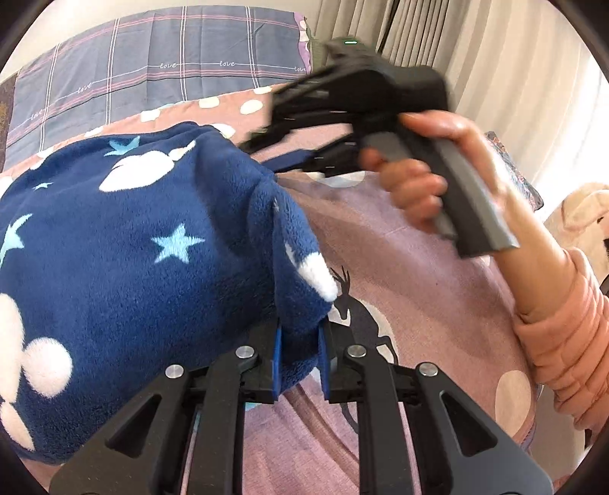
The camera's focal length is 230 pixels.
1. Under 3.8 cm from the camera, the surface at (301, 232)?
No.
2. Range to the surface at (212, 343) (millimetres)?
Approximately 94 mm.
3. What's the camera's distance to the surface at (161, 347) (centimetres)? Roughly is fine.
Approximately 8 cm.
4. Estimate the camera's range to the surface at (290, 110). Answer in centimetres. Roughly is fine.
Approximately 14 cm.
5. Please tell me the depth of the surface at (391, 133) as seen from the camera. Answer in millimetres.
Approximately 141 mm.
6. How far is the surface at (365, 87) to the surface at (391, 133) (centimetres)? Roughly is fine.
Approximately 4 cm.
